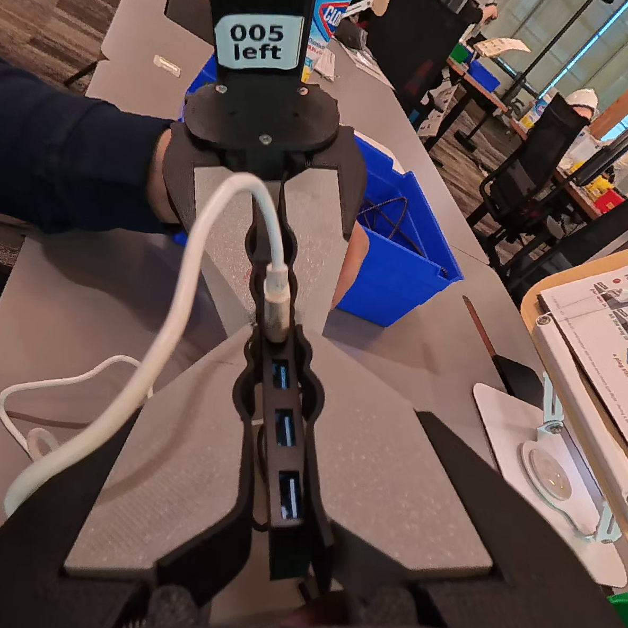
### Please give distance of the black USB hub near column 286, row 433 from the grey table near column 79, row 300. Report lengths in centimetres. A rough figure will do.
25 cm

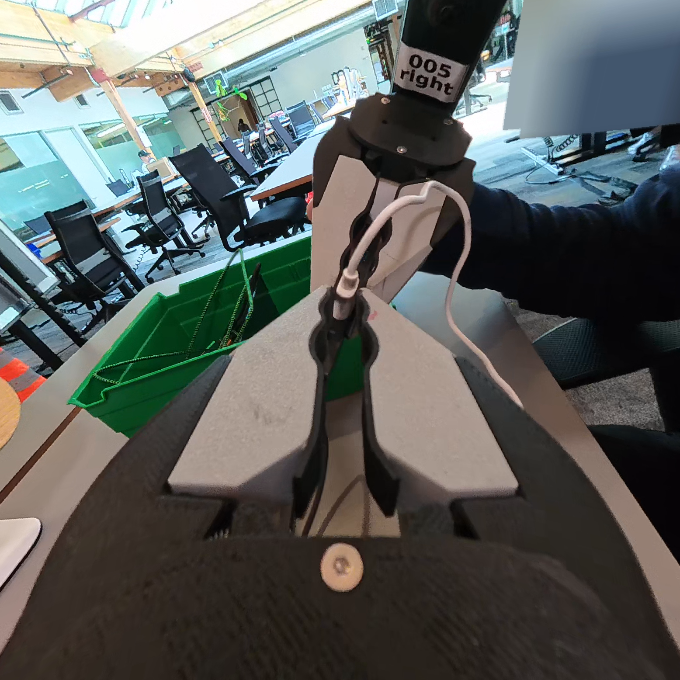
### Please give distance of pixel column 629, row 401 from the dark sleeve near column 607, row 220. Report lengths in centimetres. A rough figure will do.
98 cm

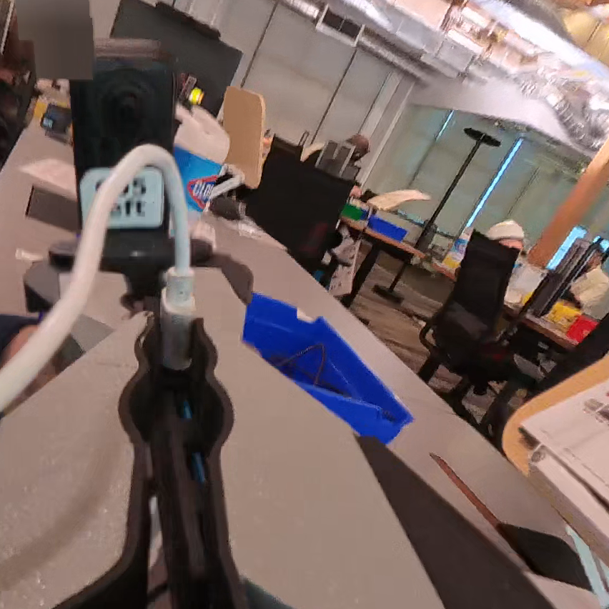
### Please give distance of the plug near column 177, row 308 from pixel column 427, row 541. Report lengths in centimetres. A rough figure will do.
8 cm

